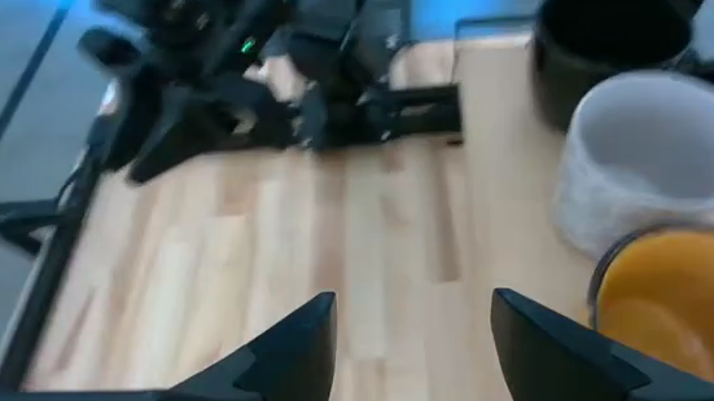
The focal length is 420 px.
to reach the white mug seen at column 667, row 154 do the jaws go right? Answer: yes
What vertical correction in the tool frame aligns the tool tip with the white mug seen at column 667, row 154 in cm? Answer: up by 1.2
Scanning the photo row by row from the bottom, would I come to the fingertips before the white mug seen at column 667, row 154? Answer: yes
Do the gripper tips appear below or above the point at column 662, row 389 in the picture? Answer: above
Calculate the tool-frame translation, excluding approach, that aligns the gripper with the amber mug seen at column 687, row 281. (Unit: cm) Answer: right by 17.3, then down by 5.2
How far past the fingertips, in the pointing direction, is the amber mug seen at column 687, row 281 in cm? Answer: 12.3
